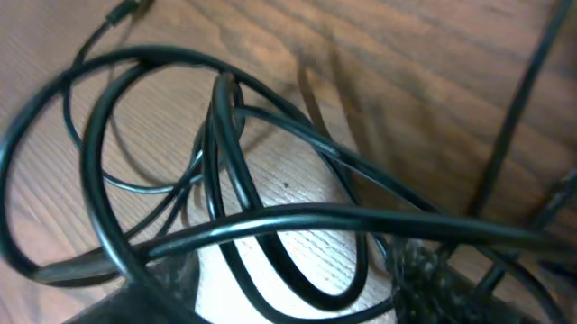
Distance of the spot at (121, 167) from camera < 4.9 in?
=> no
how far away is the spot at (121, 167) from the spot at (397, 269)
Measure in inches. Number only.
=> 7.3
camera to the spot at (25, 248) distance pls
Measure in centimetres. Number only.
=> 22.5
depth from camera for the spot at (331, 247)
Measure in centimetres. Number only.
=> 14.4
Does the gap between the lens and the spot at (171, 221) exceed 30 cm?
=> no
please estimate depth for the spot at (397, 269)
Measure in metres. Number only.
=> 0.088
